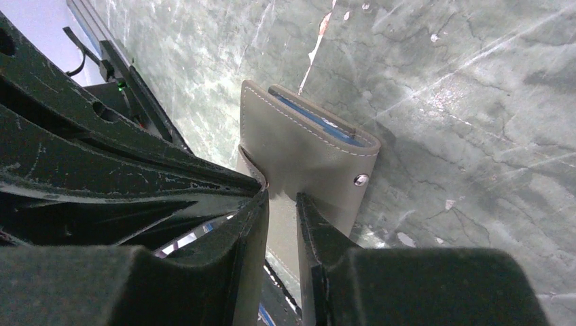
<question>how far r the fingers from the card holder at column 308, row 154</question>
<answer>3 cm</answer>
